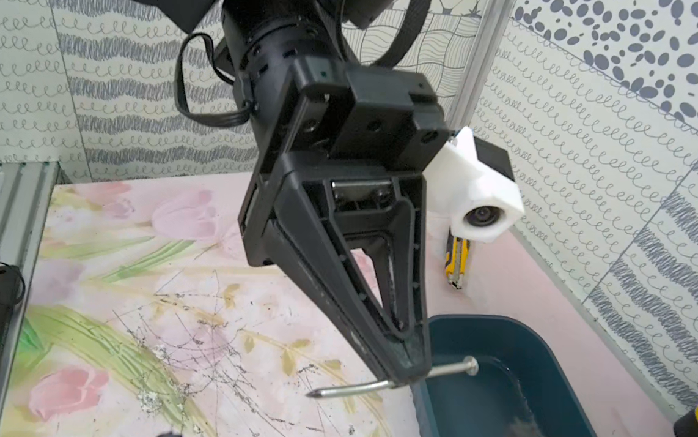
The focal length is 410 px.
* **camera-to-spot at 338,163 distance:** 7 in
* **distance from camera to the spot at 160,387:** 17 in
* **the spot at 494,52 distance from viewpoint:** 30 in
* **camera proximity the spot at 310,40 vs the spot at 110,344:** The spot at 310,40
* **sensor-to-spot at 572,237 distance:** 26 in
